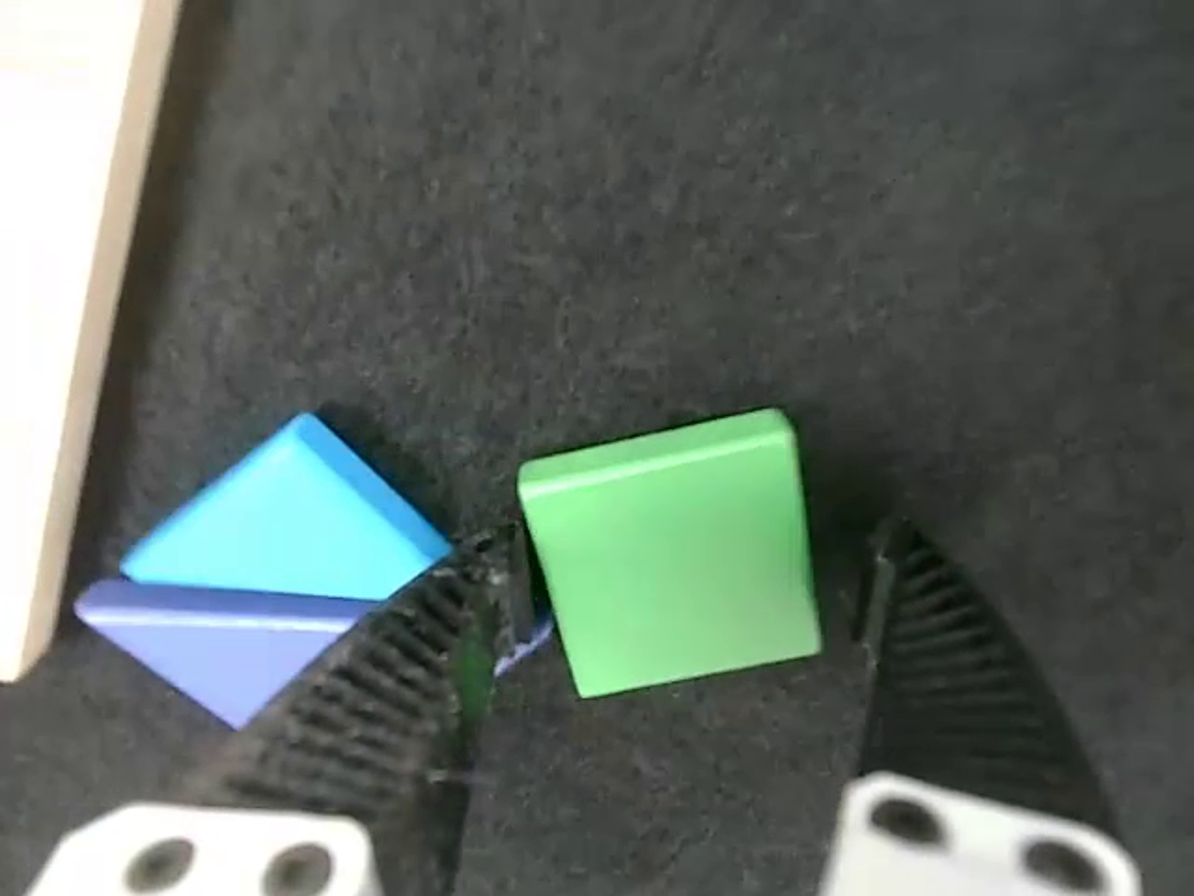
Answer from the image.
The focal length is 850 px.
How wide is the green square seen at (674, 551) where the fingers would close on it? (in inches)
1.4 in, roughly.
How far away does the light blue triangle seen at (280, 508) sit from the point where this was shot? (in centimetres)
10.9 cm.
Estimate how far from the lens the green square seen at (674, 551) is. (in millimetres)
111 mm, roughly.
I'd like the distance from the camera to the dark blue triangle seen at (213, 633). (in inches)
Depth: 4.5 in.
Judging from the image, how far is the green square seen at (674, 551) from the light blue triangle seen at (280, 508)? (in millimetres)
Best guess: 51 mm.
